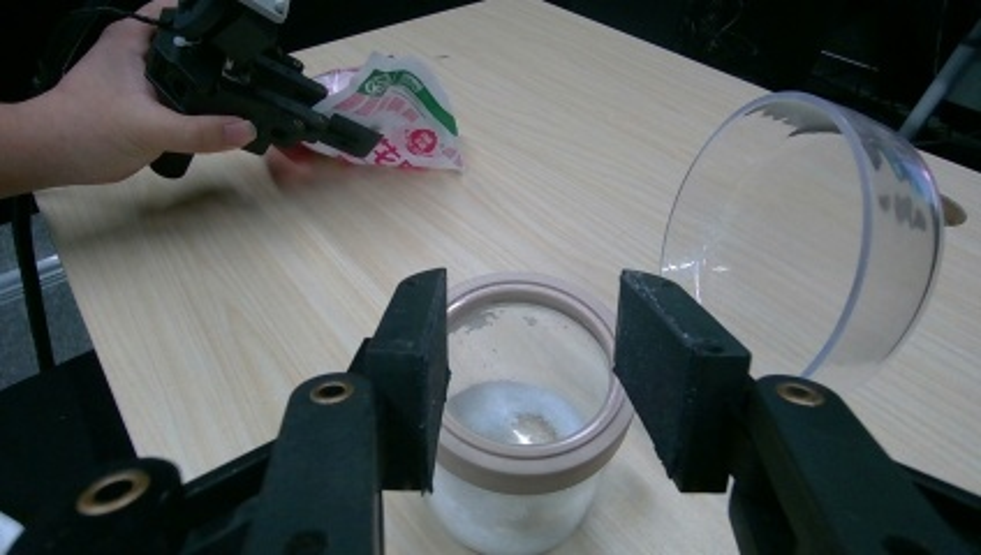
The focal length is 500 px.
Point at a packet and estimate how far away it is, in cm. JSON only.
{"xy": [389, 95], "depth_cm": 33.9}
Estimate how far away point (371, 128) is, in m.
0.35
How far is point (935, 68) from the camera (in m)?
1.46
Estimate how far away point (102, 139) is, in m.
0.28
